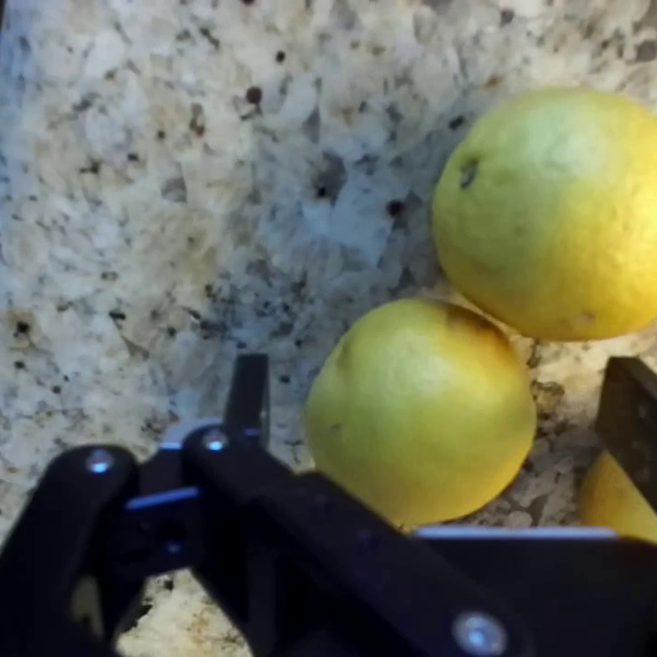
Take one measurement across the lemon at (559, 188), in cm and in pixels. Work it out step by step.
Physical span: about 5.5 cm
Opposite edges: (549, 89), (576, 339)
Span in pixels = sqrt((576 - 549)^2 + (339 - 89)^2) = 251 px
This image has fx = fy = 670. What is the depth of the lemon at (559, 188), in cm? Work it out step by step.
Depth = focal length * physical span / span in pixels = 670 * 5.5 / 251 = 14.7 cm
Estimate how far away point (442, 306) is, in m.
0.17
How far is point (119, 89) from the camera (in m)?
0.16
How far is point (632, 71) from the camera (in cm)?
17.7
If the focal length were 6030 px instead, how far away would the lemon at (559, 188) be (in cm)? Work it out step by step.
Depth = focal length * physical span / span in pixels = 6030 * 5.5 / 251 = 132.1 cm
